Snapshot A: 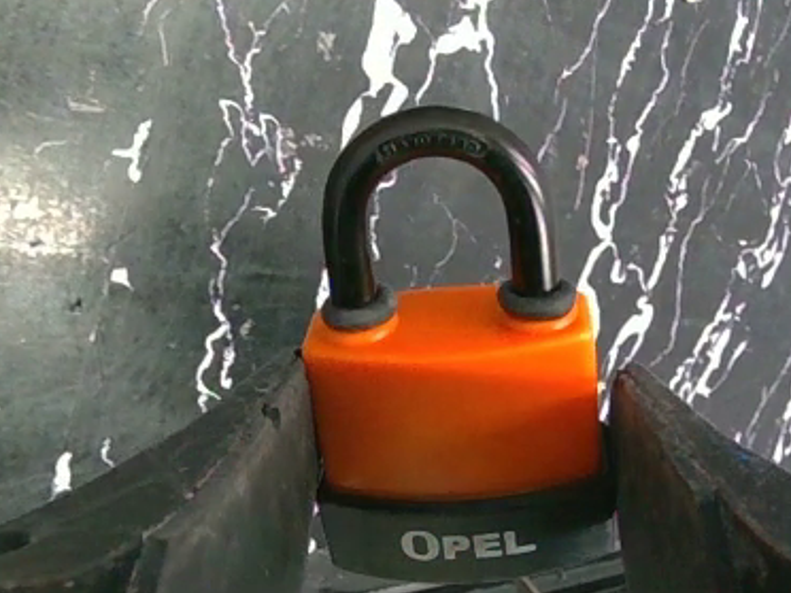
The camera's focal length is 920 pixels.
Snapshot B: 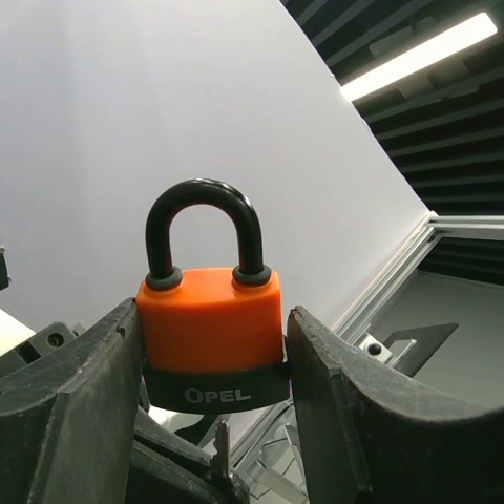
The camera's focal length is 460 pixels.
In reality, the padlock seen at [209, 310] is 4 cm wide.
